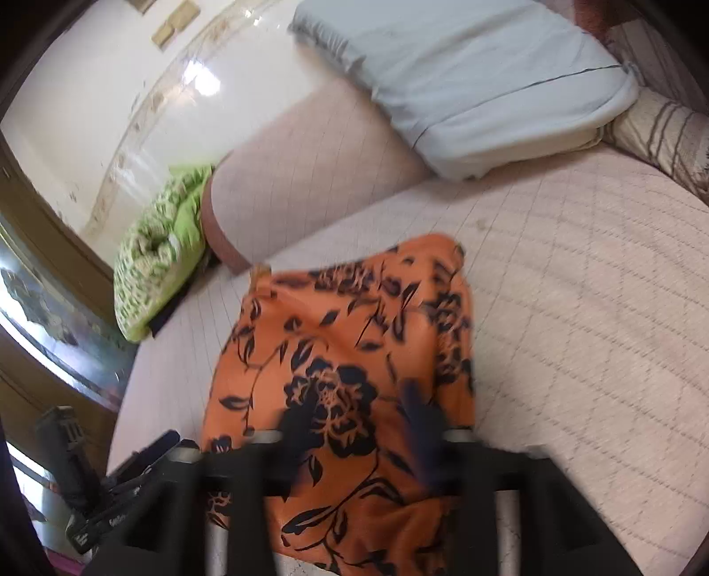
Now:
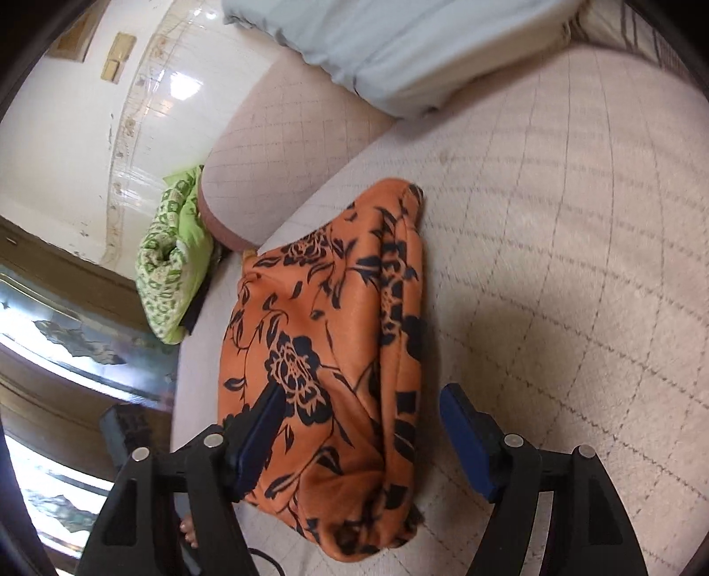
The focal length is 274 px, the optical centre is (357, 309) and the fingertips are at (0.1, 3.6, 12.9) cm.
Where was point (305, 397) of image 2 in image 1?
[340, 429]
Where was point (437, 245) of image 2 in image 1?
[473, 303]
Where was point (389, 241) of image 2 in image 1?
[441, 291]
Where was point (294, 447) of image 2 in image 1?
[326, 479]
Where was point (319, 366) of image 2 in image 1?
[375, 397]
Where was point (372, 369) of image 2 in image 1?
[431, 404]
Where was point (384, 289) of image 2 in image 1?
[443, 334]
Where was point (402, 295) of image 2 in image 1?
[459, 341]
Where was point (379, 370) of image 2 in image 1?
[436, 407]
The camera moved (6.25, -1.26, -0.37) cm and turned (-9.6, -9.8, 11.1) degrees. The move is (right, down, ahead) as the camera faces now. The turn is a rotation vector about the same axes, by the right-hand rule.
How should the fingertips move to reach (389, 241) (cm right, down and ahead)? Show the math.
Same point in image 1: (441, 291)
Lens distortion: small
With the camera's turn undone = (441, 291) rotated by (9.6, 9.8, -11.1) degrees = (489, 218)
Shift in x = 489 - 389 = 100 px
Pixels from centre = 489 - 357 = 132 px
Depth = (focal length * move right - pixels from centre * move ahead) / shift = (274 * 6.25 - 132 * (-0.37)) / 100 = (1712.5 - (-48.84)) / 100 = 1761.34 / 100 = 17.6 cm
Right of the camera: about 2.2 cm
Down from the camera: about -4.5 cm
From the fingertips = (right, down, depth) - fingertips = (2.2, -4.5, 17.6) - (0.1, 3.6, 12.9) = (2.1, -8.1, 4.7) cm
Would closing now pinch that exact spot? no
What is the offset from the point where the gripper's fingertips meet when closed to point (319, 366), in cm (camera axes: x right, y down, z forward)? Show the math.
Same point in image 1: (375, 397)
Lens distortion: small
With the camera's turn undone = (375, 397) rotated by (9.6, 9.8, -11.1) degrees = (434, 341)
Shift in x = 434 - 319 = 115 px
Pixels from centre = 434 - 357 = 77 px
Depth = (focal length * move right - pixels from centre * move ahead) / shift = (274 * 6.25 - 77 * (-0.37)) / 115 = (1712.5 - (-28.49)) / 115 = 1740.99 / 115 = 15.1 cm
Right of the camera = (x - centre x) * depth / focal length = (319 - 357) * 15.1 / 274 = -2.1 cm
Down from the camera = (y - centre y) * depth / focal length = (366 - 309) * 15.1 / 274 = 3.1 cm
From the fingertips = (right, down, depth) - fingertips = (-2.1, 3.1, 15.1) - (0.1, 3.6, 12.9) = (-2.2, -0.5, 2.2) cm
Would closing now pinch that exact spot? no
